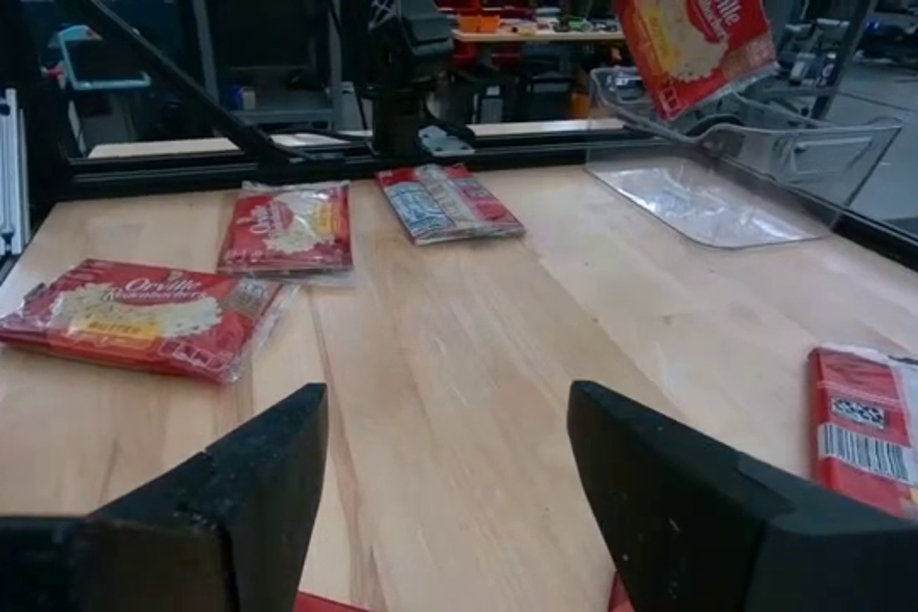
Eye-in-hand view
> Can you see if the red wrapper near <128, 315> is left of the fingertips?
Yep.
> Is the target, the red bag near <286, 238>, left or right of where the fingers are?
left
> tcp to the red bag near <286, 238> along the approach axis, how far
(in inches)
13.5
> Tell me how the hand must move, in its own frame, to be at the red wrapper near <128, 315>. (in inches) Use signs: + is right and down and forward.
-7.1, 2.8, 9.0
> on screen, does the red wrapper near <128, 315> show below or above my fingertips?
Above.
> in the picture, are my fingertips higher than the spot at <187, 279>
Nope.
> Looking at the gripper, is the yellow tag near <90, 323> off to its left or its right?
left
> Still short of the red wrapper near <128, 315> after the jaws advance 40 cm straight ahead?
Nope.
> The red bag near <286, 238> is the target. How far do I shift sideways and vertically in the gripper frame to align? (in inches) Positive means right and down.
-3.9, 1.9
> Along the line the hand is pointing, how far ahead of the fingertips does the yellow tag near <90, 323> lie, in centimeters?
22.1
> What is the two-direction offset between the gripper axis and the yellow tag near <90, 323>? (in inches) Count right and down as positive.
-7.9, 2.9
